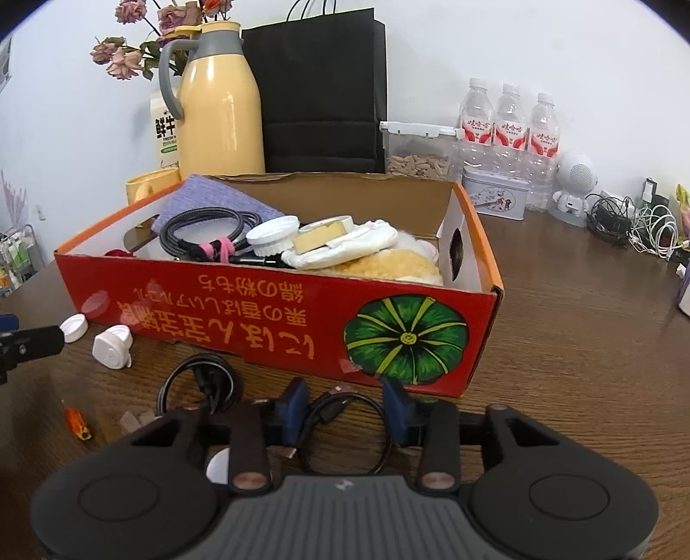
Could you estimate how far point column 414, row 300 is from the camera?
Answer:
about 13.5 cm
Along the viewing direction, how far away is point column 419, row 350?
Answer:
about 15.1 cm
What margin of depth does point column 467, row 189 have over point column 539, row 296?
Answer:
about 18.5 cm
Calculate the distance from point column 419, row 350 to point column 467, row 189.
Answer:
about 38.9 cm
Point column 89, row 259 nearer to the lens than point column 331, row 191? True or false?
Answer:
true
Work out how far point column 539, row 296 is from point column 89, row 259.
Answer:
about 37.3 cm
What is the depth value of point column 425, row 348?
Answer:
about 15.0 cm
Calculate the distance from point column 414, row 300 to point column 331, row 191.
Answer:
about 24.8 cm
